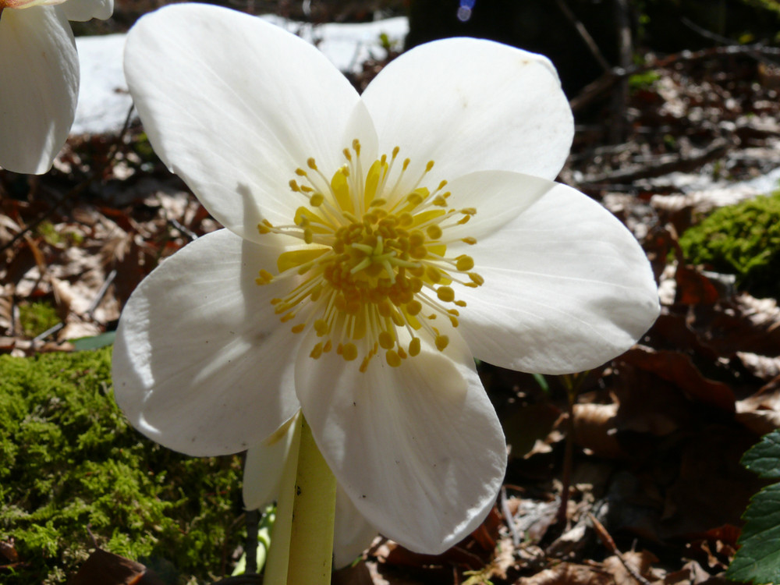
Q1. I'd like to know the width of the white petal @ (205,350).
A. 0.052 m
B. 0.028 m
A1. B. 0.028 m

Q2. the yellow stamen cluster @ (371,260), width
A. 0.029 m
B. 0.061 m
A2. A. 0.029 m

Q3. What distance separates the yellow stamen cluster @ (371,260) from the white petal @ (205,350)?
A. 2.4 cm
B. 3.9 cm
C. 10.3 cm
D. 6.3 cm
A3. A. 2.4 cm

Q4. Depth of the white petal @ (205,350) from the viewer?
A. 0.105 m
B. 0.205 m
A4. A. 0.105 m

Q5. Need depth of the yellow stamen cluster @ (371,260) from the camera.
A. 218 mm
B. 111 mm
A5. B. 111 mm

